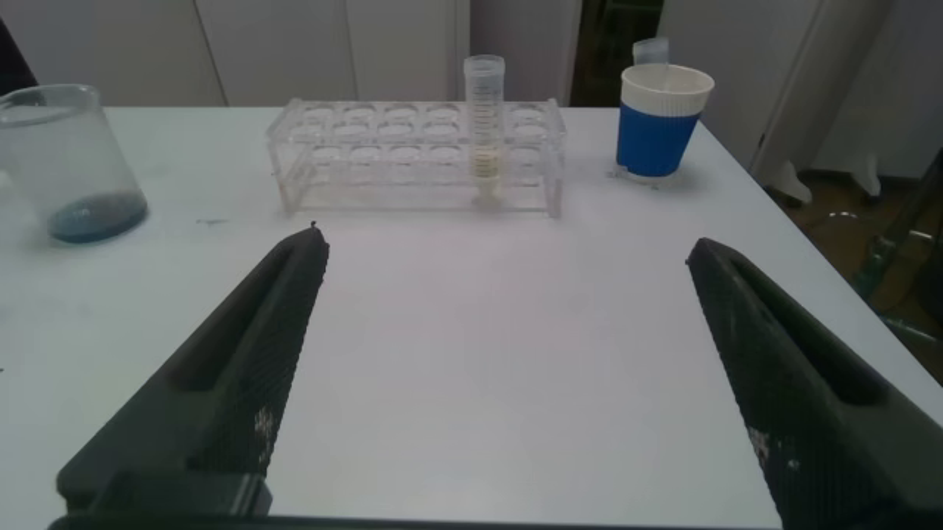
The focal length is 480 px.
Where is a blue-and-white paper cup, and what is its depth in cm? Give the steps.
Pixel: (656, 127)
Endpoints: (661, 176), (669, 65)
Span in the image = √((669 - 661)² + (176 - 65)²) = 111 px
Actual span ≈ 10.1 cm
Depth = focal length × actual span / span in the image = 480 × 10.1 / 111 = 43.7 cm
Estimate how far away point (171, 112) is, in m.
0.594
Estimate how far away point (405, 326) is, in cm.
31.6
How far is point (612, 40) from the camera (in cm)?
262.8
